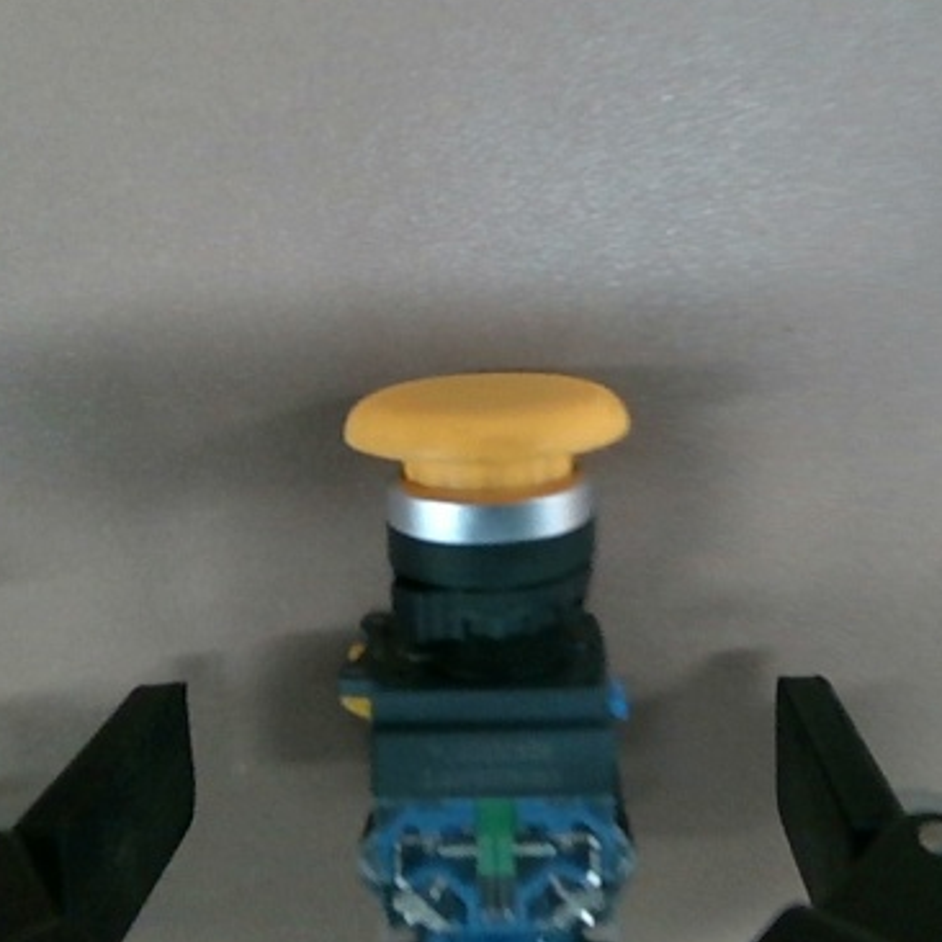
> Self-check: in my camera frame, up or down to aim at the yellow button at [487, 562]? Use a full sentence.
Per the wrist feed, pointing the jaws at the yellow button at [487, 562] needs a move up.
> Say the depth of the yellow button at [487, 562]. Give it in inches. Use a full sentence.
Seen from the camera, the yellow button at [487, 562] lies at a depth of 5.5in.
